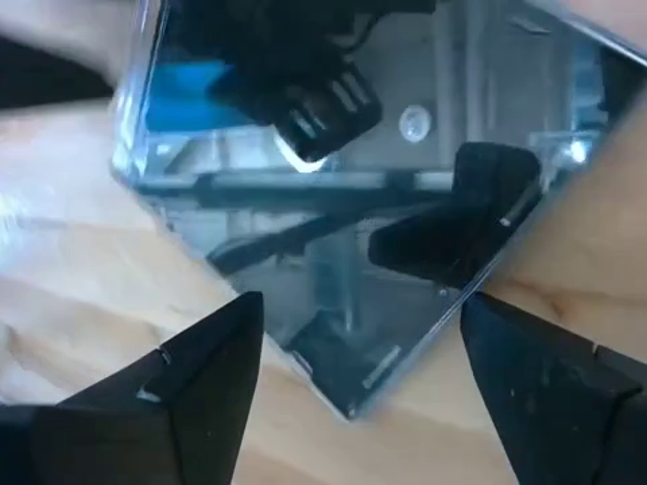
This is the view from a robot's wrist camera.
What's the additional depth of the spot at (132, 307) compared with the spot at (305, 457)? Reply in plain English.
5.2cm, approximately.
The spot at (111, 194) is how far from the camera? Reply in plain English.
Roughly 21.1cm.
what is distance of the spot at (449, 155) to the camera
Reply in plain English.
Roughly 10.9cm from the viewpoint.
For this image, is the camera closer to the spot at (330, 228) or not, when compared with the spot at (595, 156)? (yes/no)
No.
How far into the scene is the spot at (200, 287), counting from the camera? Reply in plain English.
Its depth is about 18.8cm.
